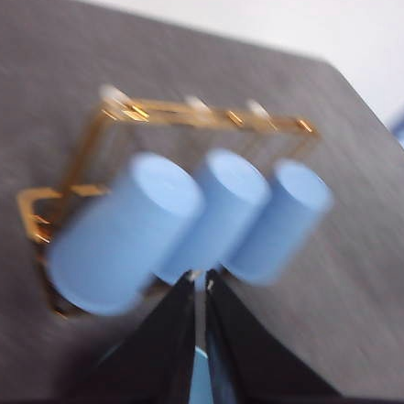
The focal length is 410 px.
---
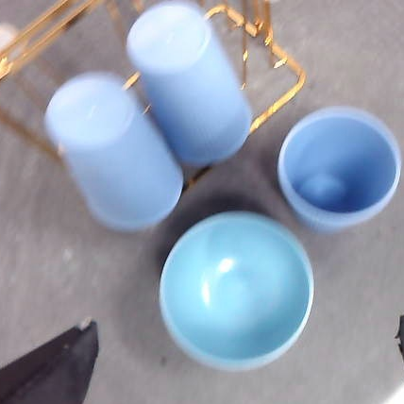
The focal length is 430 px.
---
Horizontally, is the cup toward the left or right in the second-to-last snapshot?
Left.

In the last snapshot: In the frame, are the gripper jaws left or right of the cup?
Left.

